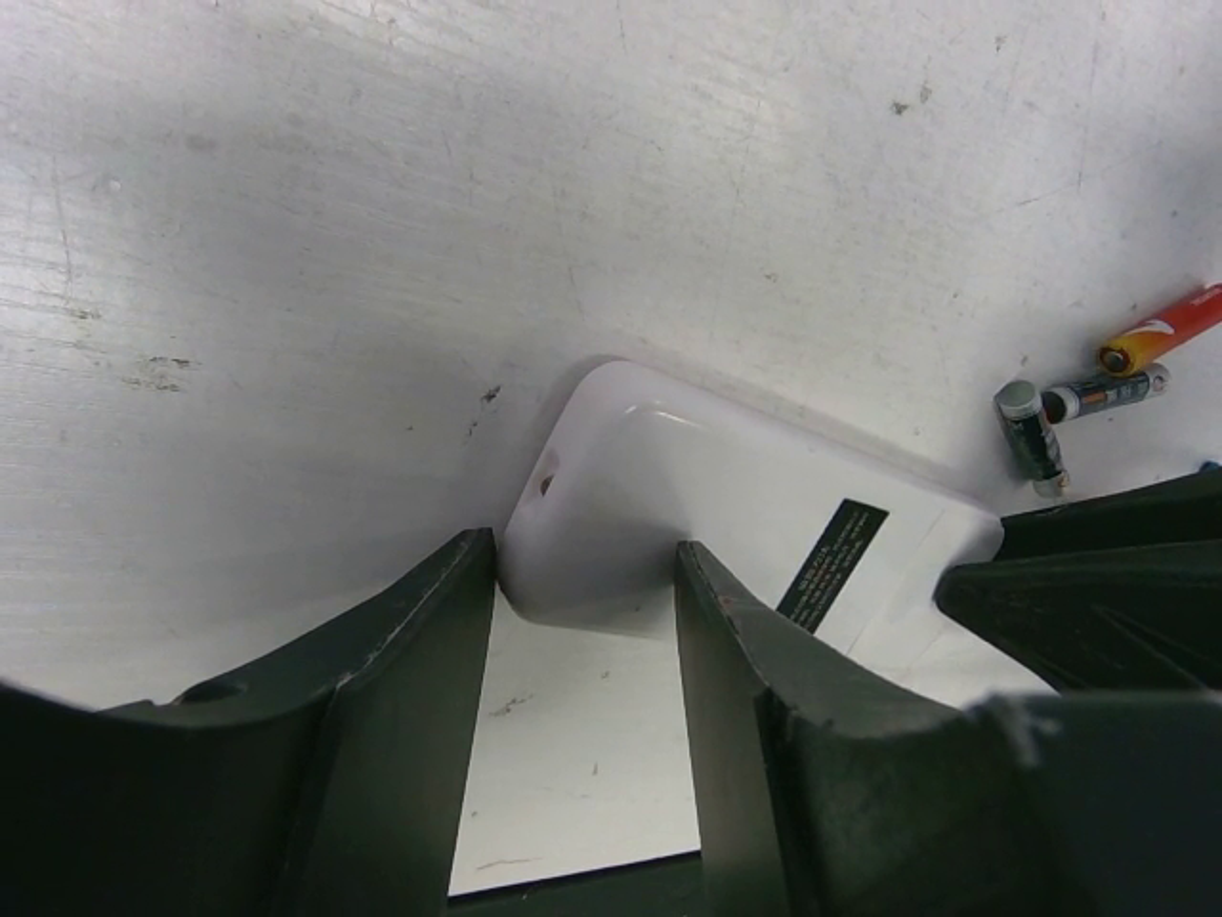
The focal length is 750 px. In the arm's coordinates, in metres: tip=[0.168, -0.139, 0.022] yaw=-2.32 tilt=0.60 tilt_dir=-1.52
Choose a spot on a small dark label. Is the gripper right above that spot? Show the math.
Small dark label: at (854, 524)
Going straight down, the gripper lands at: (581, 553)
Offset right in the image ≈ 0.063 m
Offset up in the image ≈ -0.004 m
Image right, in the arm's axes = (cos(yaw), sin(yaw)) = (cos(-2.32), sin(-2.32)) = (-0.681, -0.732)
Image up, in the arm's axes = (-sin(yaw), cos(yaw)) = (0.732, -0.681)
Move = offset right · image right + offset up · image up = 0.063 · (-0.681, -0.732) + (-0.004) · (0.732, -0.681) = (-0.046, -0.043) m
Target = tip + move = (0.168, -0.139) + (-0.046, -0.043) = (0.122, -0.182) m
Distance to move = √((-0.046)² + (-0.043)²) = 0.063 m
Lined up (within 0.02 m)? 0.063 ≥ 0.02, so no
